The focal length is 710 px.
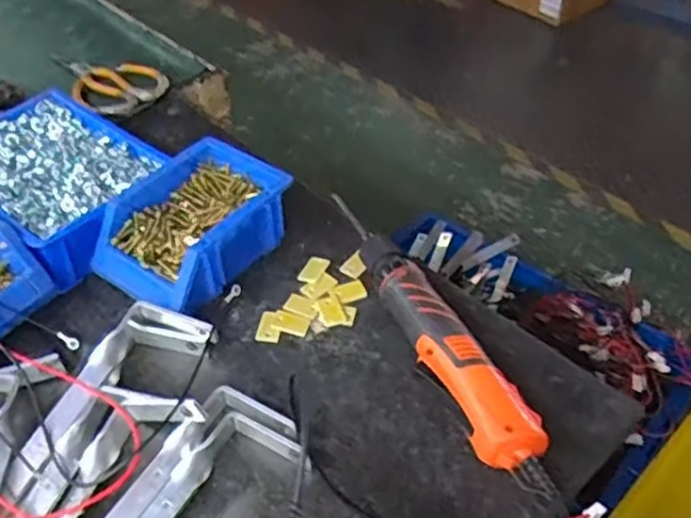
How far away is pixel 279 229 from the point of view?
63.3 cm

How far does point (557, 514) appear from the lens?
46.0 cm

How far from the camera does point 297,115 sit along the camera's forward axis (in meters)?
2.140

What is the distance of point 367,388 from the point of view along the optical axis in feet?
1.773

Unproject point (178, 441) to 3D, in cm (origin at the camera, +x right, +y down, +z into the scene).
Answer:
(-11.7, 12.8, 50.0)

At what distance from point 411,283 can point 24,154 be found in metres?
0.386

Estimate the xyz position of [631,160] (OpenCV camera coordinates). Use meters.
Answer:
(0.787, -0.271, 1.964)

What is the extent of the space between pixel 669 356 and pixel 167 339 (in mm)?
1001

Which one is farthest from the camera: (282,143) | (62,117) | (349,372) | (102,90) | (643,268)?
(282,143)

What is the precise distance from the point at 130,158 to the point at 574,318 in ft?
2.694

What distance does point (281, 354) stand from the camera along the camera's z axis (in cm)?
56.5

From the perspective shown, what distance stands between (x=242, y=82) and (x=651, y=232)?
124.2cm

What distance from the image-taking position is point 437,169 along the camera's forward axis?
6.521 ft

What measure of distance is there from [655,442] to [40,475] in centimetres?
93.8

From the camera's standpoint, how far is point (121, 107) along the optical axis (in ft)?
2.612

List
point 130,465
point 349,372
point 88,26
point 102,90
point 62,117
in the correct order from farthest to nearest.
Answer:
point 88,26, point 102,90, point 62,117, point 349,372, point 130,465

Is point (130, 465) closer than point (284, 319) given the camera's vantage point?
Yes

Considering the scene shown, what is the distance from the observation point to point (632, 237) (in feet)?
6.027

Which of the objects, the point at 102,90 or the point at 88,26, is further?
the point at 88,26

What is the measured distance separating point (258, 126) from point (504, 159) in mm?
736

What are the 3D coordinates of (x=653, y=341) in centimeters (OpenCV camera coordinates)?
(55.5, 14.8, 128.3)

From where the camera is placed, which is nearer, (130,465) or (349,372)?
(130,465)

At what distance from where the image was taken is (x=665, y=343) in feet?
4.213
